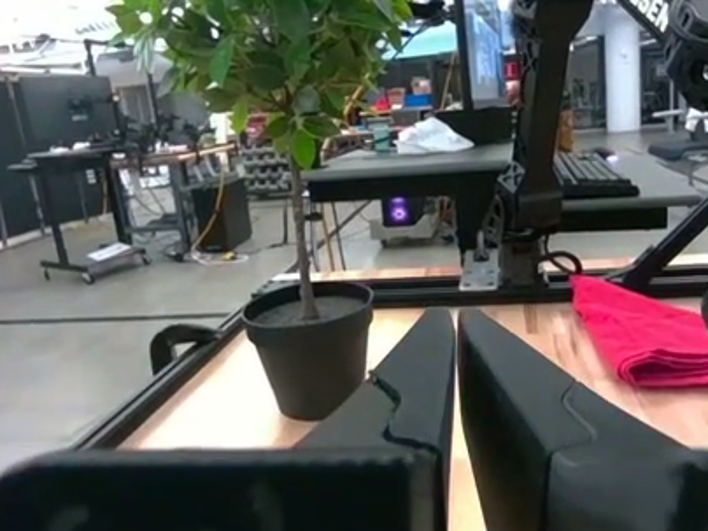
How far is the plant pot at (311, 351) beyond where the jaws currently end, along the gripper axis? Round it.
About 33cm, forward only.
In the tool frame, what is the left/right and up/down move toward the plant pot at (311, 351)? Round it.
It's 9cm to the left and 21cm down.
